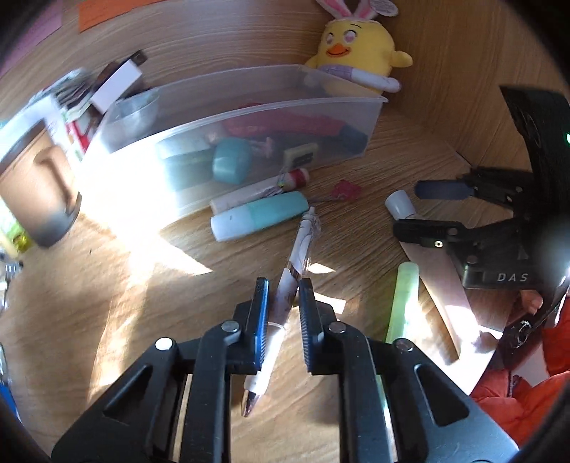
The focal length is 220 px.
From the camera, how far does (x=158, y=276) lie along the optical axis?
13.0 cm

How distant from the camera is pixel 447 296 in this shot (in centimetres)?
12.8

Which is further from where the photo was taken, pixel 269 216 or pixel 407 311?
pixel 269 216

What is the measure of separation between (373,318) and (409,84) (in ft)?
1.363

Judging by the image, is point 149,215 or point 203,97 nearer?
point 149,215

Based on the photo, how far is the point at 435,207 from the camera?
186mm

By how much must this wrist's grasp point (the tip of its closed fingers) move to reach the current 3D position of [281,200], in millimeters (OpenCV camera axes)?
(-3, -57, 30)

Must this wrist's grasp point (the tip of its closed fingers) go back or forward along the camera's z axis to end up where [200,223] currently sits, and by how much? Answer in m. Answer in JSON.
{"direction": "forward", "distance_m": 0.029}

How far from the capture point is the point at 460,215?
0.183m

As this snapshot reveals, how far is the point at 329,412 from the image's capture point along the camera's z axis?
8.5 cm

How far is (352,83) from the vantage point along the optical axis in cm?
19.4

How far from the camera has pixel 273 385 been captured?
0.096m

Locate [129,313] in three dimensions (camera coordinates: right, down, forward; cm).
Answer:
(-10.3, 5.5, 11.1)

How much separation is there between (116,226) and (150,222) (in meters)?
0.049

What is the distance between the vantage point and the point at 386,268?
0.143 m

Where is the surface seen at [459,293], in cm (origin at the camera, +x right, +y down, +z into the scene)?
(13.9, 5.0, 12.8)

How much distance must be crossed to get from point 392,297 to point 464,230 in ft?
0.214

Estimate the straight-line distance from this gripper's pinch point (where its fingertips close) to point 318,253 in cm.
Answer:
3.5

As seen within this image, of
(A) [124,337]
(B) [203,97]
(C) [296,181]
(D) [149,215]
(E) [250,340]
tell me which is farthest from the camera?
(B) [203,97]

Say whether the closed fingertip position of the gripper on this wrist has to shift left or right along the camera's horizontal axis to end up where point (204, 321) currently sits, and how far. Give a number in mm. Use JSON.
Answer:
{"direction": "left", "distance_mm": 48}

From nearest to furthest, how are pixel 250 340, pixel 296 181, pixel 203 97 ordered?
pixel 250 340 < pixel 296 181 < pixel 203 97

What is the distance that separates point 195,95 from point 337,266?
248 mm

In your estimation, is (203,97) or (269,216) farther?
(203,97)

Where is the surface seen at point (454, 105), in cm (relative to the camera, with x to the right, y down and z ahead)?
(28.8, -21.2, 24.3)

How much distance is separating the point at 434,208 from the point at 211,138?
210 millimetres

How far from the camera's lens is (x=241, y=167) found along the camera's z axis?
15.6cm

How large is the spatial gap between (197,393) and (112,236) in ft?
0.545
